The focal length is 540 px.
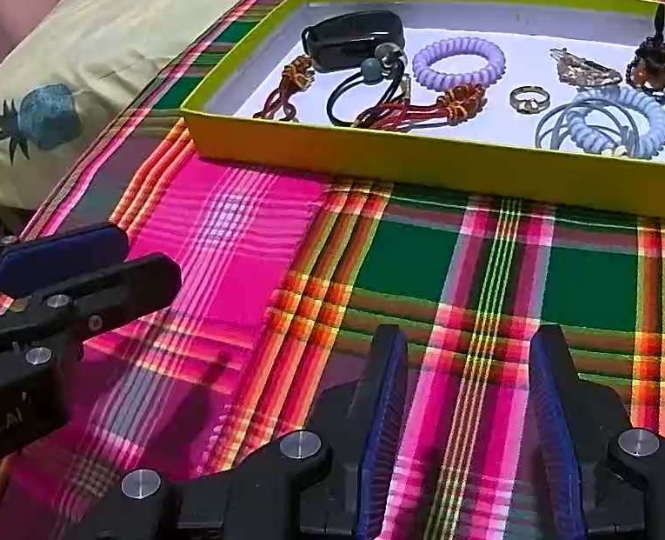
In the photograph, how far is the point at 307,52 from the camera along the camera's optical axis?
1.064 ft

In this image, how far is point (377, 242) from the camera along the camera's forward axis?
0.231 metres

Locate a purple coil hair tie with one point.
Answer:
(460, 62)

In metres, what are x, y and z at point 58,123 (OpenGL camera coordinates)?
(-0.373, 0.174, -0.625)

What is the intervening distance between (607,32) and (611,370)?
0.222m

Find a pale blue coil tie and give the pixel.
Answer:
[621, 127]

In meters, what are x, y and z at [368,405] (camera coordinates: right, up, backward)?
(0.006, -0.025, -0.095)

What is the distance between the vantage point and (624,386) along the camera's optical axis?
165 mm

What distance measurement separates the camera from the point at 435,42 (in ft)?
0.982

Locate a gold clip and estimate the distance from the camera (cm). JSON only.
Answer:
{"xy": [586, 70], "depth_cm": 25.6}

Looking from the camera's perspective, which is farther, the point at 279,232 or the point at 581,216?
the point at 279,232

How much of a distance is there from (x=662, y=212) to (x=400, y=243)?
11.4 centimetres

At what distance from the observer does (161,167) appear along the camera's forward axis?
30.3 cm

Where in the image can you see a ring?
(527, 99)

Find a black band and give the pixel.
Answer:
(351, 31)

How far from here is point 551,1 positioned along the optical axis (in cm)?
27.8

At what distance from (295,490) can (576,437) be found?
4.5 cm

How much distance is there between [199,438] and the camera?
0.197m

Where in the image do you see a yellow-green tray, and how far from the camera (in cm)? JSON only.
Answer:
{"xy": [468, 162], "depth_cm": 21.6}

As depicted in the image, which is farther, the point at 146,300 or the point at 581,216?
the point at 581,216

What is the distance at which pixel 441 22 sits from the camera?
321mm

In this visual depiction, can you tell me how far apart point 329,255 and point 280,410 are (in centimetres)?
7.3

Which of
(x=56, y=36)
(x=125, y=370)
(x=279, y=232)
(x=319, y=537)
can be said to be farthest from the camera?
(x=56, y=36)
